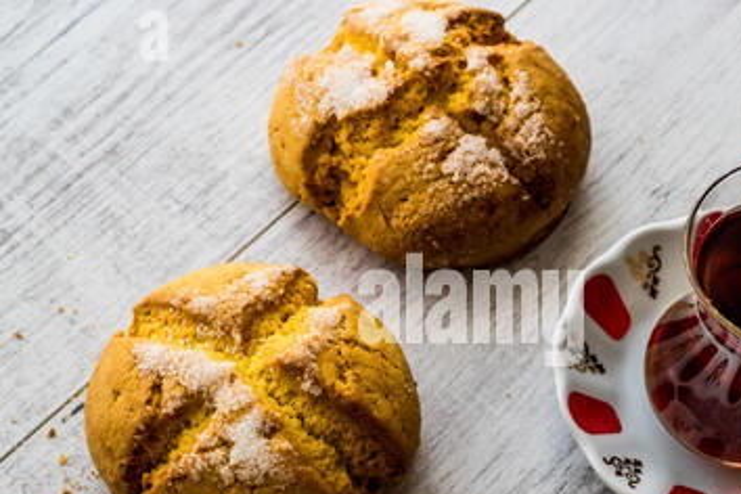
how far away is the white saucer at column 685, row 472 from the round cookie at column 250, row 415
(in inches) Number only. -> 5.2
